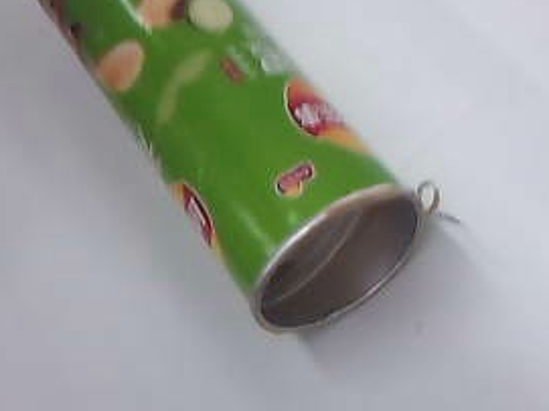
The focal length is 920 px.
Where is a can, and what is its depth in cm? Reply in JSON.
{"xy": [280, 187], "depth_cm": 30.0}
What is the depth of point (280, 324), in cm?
32.3
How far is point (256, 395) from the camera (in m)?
0.354
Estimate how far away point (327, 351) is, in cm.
35.3
